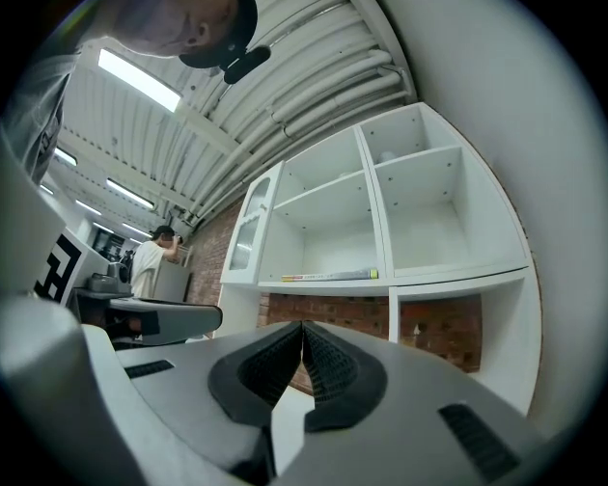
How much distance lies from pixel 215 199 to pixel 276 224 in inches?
76.53

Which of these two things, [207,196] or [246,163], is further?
[207,196]

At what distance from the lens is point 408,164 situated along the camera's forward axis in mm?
326

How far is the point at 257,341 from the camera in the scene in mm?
72

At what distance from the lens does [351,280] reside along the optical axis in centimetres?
29.3

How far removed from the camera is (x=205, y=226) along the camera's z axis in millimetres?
2750

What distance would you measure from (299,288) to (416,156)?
0.488m

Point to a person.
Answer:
(151, 268)

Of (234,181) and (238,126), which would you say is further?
(234,181)

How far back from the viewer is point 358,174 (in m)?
0.397

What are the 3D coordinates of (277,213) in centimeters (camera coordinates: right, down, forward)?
(-11.5, -12.8, 62.1)

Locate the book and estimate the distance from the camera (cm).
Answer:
(330, 276), 32.4 cm

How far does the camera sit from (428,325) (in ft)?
1.197

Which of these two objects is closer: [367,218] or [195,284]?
[367,218]

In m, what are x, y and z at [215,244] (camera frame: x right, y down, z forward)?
(-1.237, 0.016, 1.867)

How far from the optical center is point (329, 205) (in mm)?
547

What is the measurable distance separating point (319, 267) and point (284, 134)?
1.160 meters

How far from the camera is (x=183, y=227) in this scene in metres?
3.024

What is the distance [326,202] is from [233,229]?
4.799 ft
